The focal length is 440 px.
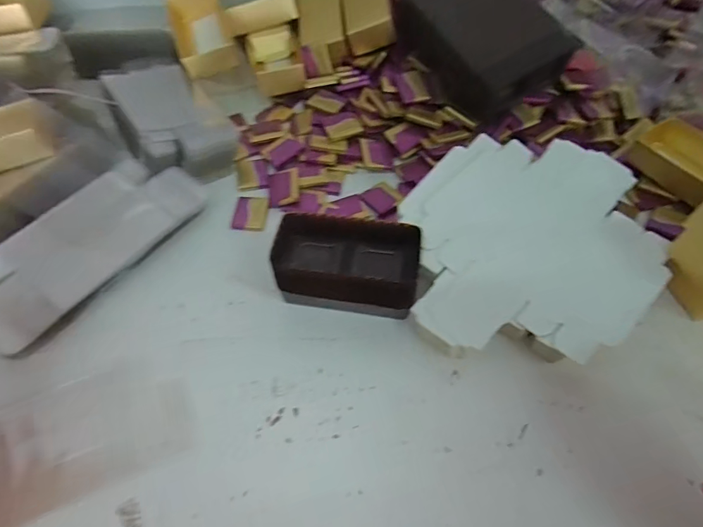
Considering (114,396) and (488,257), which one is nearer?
(114,396)

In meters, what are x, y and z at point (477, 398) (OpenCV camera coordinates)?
(0.097, 0.103, 0.334)

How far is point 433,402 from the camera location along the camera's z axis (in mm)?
332

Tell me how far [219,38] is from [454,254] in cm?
39.3

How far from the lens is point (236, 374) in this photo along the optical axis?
0.343 m

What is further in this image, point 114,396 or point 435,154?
point 435,154

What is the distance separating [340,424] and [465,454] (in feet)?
0.303

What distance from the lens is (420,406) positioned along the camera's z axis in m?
0.331

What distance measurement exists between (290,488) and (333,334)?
0.387 ft

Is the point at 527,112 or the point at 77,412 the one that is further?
the point at 527,112

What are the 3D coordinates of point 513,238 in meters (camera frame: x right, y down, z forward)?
(0.144, -0.023, 0.388)

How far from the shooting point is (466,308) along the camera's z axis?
356mm

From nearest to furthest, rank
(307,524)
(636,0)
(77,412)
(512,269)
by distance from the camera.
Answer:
(307,524) → (77,412) → (512,269) → (636,0)

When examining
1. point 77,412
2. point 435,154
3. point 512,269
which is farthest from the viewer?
point 435,154

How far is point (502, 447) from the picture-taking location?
0.318 m

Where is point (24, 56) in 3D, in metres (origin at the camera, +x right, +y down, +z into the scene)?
(-0.320, -0.203, 0.425)

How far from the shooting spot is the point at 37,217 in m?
0.368

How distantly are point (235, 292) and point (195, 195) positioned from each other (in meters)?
0.111

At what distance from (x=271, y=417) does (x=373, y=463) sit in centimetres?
8.1

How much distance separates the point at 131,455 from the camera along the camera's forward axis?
30.8cm

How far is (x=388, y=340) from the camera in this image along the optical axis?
0.358m

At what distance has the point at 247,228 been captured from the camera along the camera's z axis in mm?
422
